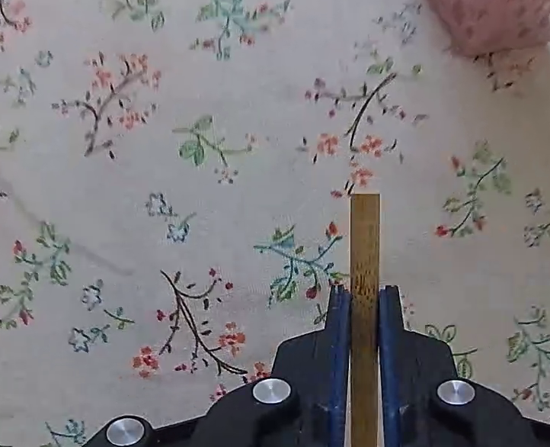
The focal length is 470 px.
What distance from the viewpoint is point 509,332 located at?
0.587 feet

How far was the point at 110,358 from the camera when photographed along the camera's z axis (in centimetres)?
17.2

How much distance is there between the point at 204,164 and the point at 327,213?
0.056 metres

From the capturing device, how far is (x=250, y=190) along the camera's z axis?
0.640 ft

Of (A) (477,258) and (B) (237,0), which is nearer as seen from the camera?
(A) (477,258)

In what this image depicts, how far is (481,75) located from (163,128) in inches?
6.38

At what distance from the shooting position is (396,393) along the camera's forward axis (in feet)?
0.276

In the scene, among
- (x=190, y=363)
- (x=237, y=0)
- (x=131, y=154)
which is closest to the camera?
(x=190, y=363)

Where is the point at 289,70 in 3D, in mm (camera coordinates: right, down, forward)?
(6, -72, 214)

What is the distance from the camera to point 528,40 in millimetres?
224

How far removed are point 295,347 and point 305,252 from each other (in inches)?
3.41

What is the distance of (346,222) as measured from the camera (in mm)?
191

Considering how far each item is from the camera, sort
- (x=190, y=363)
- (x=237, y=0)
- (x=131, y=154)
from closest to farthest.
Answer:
(x=190, y=363) < (x=131, y=154) < (x=237, y=0)

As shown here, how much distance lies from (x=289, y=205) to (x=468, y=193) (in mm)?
81

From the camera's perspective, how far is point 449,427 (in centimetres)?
7.4

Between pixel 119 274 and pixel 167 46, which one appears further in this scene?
pixel 167 46

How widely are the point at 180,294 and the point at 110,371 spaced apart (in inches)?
1.68

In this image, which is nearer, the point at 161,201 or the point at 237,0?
the point at 161,201

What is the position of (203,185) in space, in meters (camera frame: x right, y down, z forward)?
(-0.030, -0.015, 0.195)

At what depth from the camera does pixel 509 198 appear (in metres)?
0.198

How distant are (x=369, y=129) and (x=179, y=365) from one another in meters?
0.130

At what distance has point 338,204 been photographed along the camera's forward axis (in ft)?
0.638

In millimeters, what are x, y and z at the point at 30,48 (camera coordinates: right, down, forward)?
(-135, -87, 214)
